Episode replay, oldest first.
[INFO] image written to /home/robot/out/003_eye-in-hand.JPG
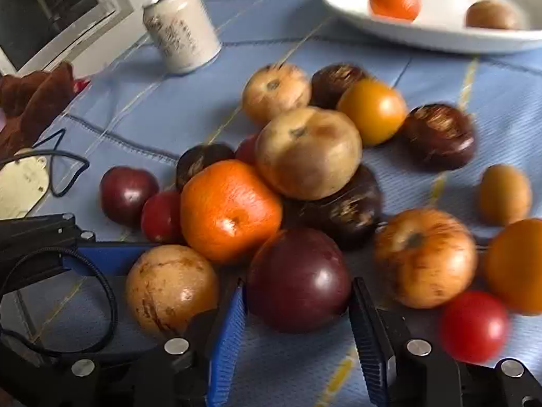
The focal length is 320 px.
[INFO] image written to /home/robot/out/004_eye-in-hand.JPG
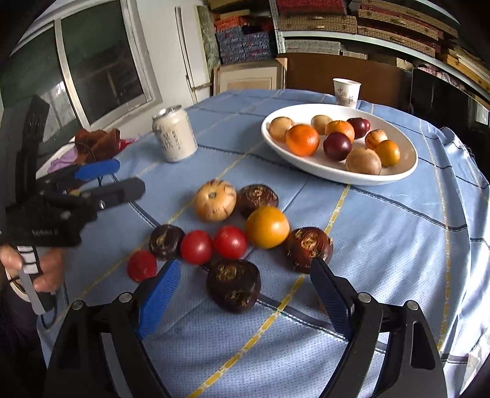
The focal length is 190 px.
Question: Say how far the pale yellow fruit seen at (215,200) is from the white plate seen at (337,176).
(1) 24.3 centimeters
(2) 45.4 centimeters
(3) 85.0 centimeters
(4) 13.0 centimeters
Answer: (4) 13.0 centimeters

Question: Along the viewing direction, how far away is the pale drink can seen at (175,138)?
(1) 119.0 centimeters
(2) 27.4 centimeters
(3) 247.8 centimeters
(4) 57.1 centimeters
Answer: (2) 27.4 centimeters

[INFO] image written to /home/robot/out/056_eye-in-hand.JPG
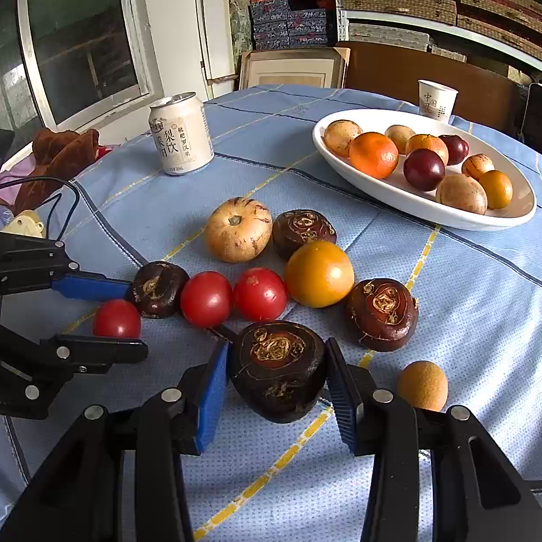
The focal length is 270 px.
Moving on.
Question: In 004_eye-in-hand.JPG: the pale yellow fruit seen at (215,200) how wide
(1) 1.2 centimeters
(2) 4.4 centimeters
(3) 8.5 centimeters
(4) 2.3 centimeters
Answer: (2) 4.4 centimeters

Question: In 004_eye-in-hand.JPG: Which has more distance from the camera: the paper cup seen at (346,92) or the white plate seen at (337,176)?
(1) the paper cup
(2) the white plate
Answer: (1) the paper cup

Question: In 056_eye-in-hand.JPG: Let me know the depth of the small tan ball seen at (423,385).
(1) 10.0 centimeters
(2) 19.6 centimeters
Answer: (1) 10.0 centimeters

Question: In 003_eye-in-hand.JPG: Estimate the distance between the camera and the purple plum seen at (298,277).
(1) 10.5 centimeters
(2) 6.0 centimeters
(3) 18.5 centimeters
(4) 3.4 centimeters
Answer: (1) 10.5 centimeters

